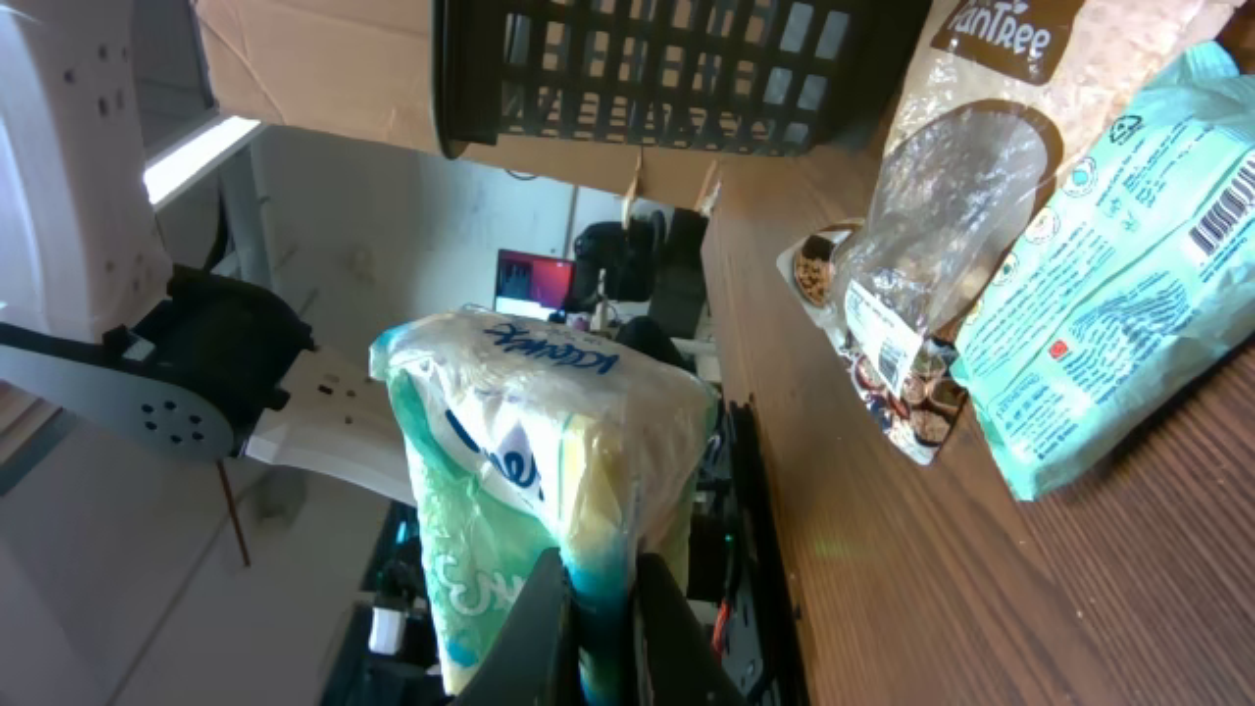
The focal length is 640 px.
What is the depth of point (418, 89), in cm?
82.2
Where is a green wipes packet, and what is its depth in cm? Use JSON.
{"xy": [1112, 310], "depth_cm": 18.4}
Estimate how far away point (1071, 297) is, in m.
0.205
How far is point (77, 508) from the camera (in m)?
3.375
